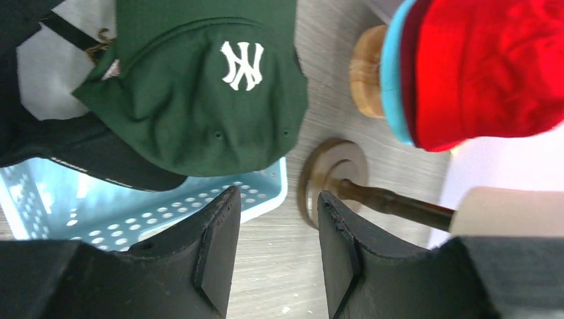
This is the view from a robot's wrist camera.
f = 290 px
Against the red hat at (x=490, y=66), is the teal hat at (x=194, y=86) positioned right or left in this shot? Answer: Left
Is advancing the gripper 300 millimeters too little to take its fingertips up to the red hat at (x=490, y=66)? Return a boolean. Answer: False
